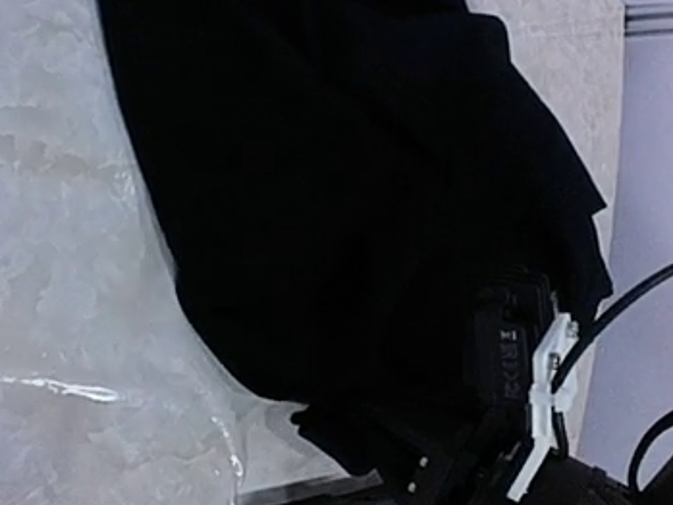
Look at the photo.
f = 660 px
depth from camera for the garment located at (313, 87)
Around 32.1 cm
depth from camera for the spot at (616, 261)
Around 76.1 cm
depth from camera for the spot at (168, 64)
Around 26.7 cm
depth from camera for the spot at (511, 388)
Around 25.7 cm
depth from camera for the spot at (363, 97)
Around 34.8 cm
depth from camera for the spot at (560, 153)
Around 48.3 cm
